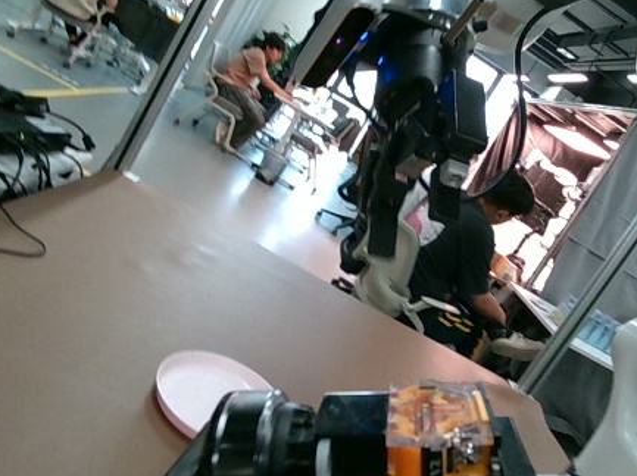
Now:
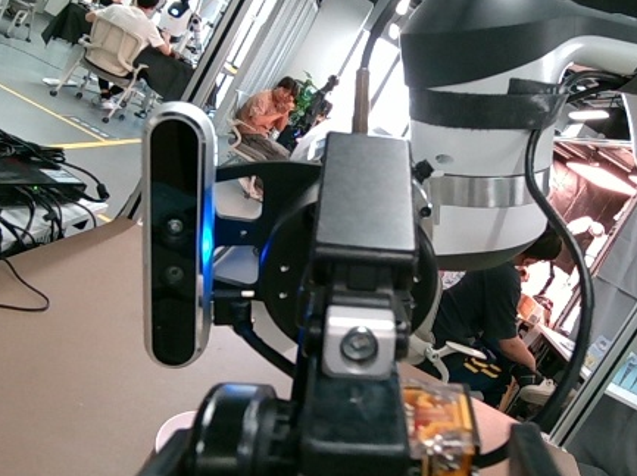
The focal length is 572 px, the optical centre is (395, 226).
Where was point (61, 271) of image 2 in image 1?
[53, 218]
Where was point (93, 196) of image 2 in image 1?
[79, 146]
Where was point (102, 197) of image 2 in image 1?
[88, 148]
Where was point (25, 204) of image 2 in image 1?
[13, 153]
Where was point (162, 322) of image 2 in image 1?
moved
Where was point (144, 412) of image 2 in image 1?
[144, 352]
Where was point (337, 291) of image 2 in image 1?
moved
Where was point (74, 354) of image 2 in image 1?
[74, 298]
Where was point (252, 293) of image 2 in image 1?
moved
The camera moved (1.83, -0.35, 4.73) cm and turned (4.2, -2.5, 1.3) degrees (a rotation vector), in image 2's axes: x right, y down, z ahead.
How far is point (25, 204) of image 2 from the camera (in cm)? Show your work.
Match in image 1: (13, 153)
Lens distortion: small
Without the rotation = (13, 153) rotated by (-4.2, 2.5, -1.3) degrees = (49, 205)
Disparity in x = 49 − 25 = 24 px
Pixels from centre = 49 − 395 = -346 px
Depth = (focal length × move right − pixels from centre × move ahead) / disparity = (572 × 1.83 − (-346) × 4.73) / 24 = (1046.76 − (-1636.58)) / 24 = 2683.34 / 24 = 111.8 cm
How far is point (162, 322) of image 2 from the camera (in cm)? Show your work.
Match in image 1: it moved, so can't triangulate
Depth by eye ≈ 21.9 cm
